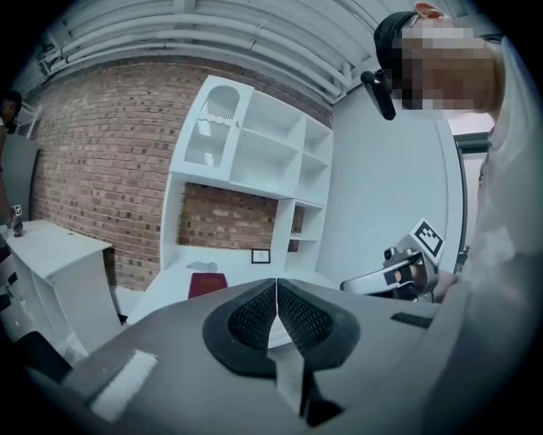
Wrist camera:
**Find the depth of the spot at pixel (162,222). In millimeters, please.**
502 millimeters

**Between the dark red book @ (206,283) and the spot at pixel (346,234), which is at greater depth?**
the spot at pixel (346,234)

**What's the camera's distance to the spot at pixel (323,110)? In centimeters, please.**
127.2 centimeters

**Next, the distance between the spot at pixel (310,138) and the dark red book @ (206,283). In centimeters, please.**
130.1 centimeters

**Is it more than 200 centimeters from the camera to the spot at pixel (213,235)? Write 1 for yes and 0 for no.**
0

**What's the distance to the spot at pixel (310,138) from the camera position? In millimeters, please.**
1045 millimeters

